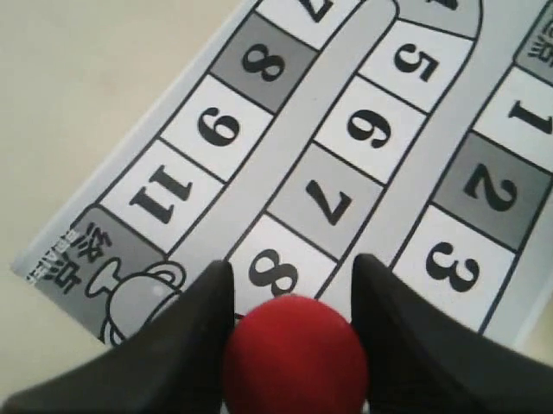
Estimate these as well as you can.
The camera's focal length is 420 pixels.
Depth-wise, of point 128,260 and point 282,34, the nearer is point 128,260.
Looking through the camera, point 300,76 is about 9.3 in away.
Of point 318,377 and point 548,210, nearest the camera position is point 318,377.
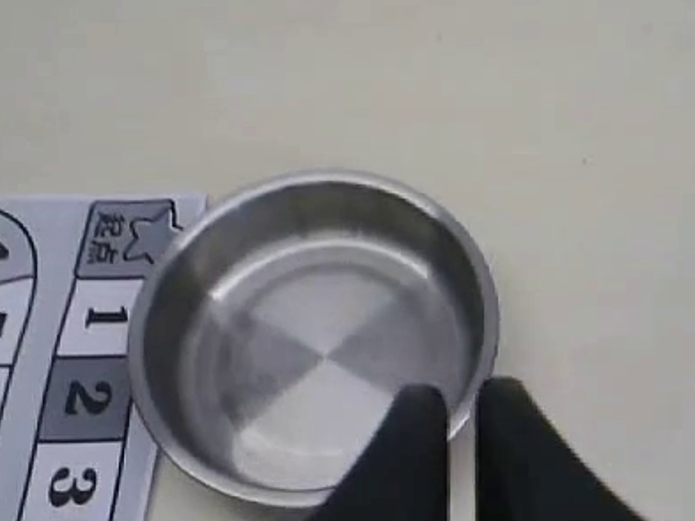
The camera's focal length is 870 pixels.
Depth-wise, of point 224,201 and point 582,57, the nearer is point 224,201.
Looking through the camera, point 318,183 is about 18.6 in away.
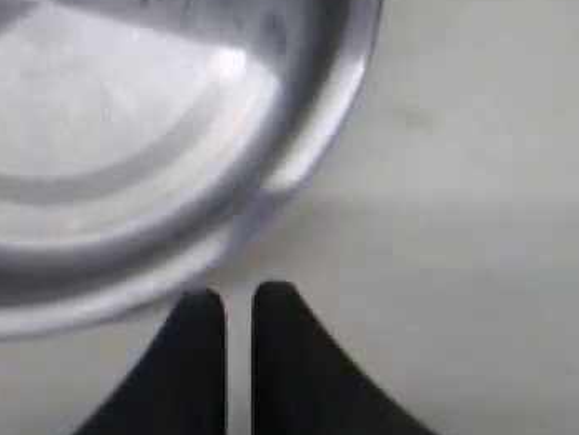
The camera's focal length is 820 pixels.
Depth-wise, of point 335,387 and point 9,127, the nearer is point 335,387.
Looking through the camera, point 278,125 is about 8.5 in away.
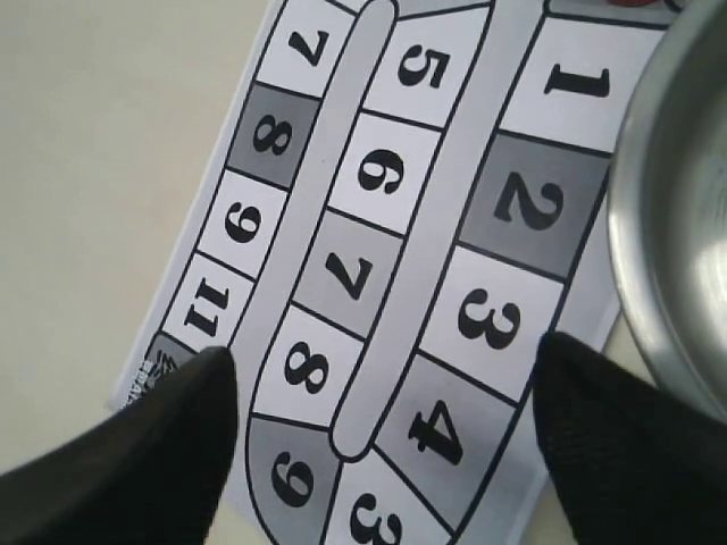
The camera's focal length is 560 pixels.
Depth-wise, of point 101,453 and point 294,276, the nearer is point 101,453.
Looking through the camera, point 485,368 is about 8.0 in away.
